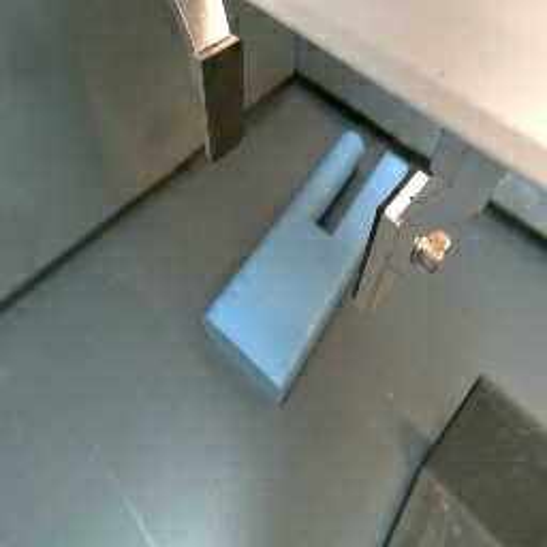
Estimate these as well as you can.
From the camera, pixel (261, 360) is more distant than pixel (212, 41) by four centimetres.
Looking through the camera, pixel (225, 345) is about eighteen centimetres away.
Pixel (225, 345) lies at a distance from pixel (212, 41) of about eleven centimetres.
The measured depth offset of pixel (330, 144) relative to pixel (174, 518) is twelve centimetres.
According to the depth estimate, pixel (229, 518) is fifteen centimetres from the camera.
